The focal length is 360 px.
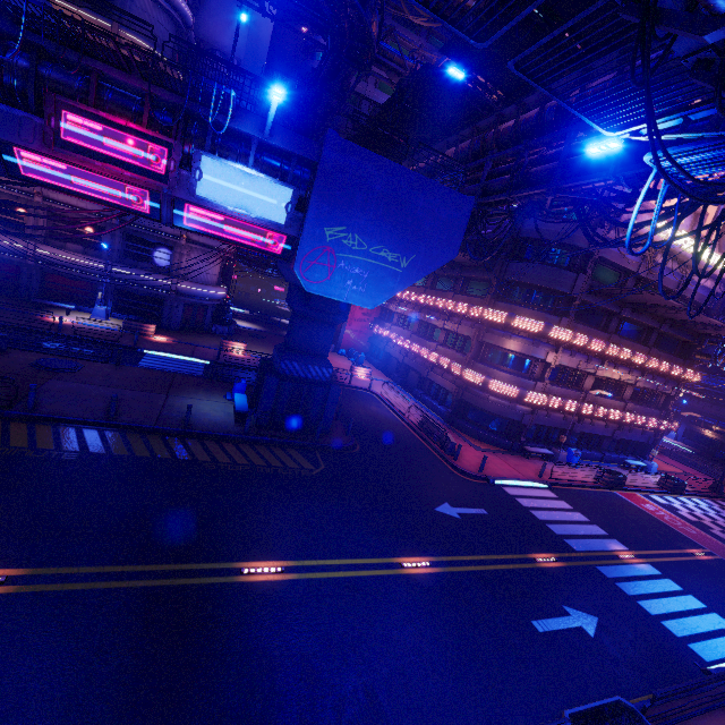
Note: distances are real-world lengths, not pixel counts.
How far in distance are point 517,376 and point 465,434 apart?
18.8 feet

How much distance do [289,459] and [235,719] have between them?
10202 millimetres

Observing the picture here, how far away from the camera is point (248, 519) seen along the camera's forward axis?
39.5 feet

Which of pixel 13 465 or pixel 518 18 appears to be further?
pixel 13 465

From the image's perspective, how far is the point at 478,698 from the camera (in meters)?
8.42

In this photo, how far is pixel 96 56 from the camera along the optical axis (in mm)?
11273

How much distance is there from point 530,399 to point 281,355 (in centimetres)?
1727

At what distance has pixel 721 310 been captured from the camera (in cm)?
3088

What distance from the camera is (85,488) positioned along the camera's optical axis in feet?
37.1

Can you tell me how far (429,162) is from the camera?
24859 millimetres

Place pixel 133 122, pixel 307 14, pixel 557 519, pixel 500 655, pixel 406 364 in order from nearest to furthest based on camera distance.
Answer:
pixel 500 655
pixel 133 122
pixel 557 519
pixel 307 14
pixel 406 364

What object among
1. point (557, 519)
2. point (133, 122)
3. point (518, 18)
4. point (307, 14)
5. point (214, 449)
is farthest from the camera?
point (307, 14)

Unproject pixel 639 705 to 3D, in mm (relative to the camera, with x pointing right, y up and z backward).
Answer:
(7038, -8707, -9211)

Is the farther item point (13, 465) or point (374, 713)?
point (13, 465)

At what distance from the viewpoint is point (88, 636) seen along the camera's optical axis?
7.40 metres

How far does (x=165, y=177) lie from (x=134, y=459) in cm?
1020

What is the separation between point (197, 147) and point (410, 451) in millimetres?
17925

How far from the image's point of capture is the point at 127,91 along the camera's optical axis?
12766mm

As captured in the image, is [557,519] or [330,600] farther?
[557,519]

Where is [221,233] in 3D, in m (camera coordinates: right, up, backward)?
(-5.71, 5.21, -14.69)

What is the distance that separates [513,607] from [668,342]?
98.1ft

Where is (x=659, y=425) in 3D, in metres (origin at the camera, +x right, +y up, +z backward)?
(25.07, -5.30, -30.56)

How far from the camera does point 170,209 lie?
13523 millimetres
